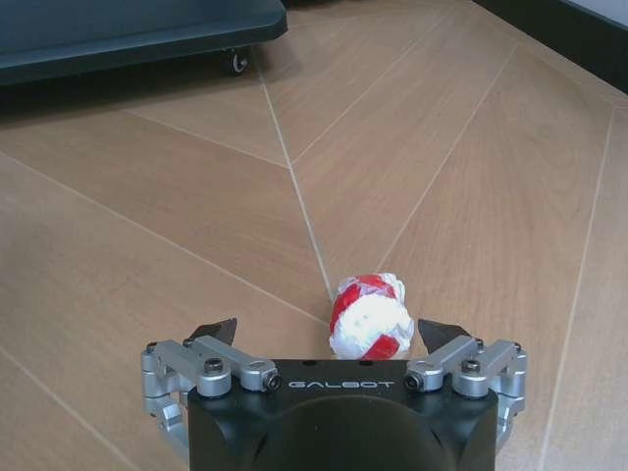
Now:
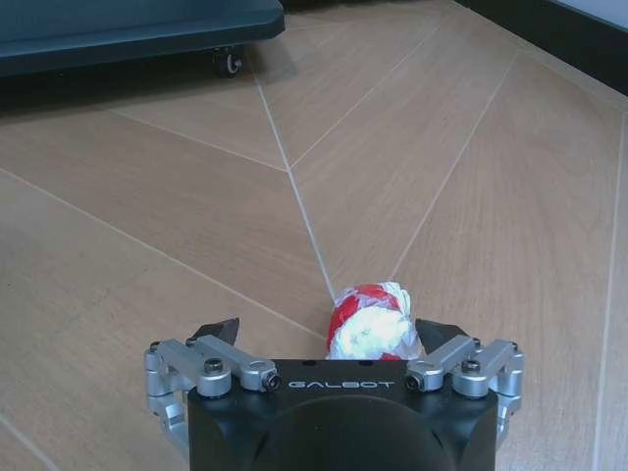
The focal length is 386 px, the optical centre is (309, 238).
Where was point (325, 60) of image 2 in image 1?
[327, 57]
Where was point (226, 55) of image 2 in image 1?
[232, 55]
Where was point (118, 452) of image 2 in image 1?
[140, 414]
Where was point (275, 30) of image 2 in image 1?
[278, 32]
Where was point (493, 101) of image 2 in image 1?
[487, 96]
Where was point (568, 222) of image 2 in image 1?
[548, 213]
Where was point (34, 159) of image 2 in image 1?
[57, 158]
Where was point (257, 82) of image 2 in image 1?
[262, 81]
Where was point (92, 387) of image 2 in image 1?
[116, 360]
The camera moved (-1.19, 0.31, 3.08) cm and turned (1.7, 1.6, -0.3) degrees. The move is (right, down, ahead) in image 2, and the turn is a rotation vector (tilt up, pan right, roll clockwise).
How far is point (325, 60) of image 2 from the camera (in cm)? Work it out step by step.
Match in image 1: (327, 57)
Lens distortion: small
Corrected for the turn = (327, 57) rotated by (-1.7, -1.6, 0.3) degrees = (317, 71)
Shift in y = 71 - 60 = 11 px
Pixels from centre = 71 - 238 = -167 px
Depth = (focal length * move down - pixels from centre * move ahead) / shift = (386 * 0.31 - (-167) * 3.08) / 11 = (119.66 - (-514.36)) / 11 = 634.02 / 11 = 57.6 cm
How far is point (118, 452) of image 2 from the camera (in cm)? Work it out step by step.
Match in image 1: (140, 414)
Lens distortion: small
Corrected for the turn = (140, 414) rotated by (-1.7, -1.6, 0.3) degrees = (123, 429)
Shift in y = 429 - 452 = -23 px
Pixels from centre = 429 - 238 = 191 px
Depth = (focal length * move down - pixels from centre * move ahead) / shift = (386 * 0.31 - 191 * 3.08) / (-23) = (119.66 - 588.28) / (-23) = -468.62 / (-23) = 20.4 cm
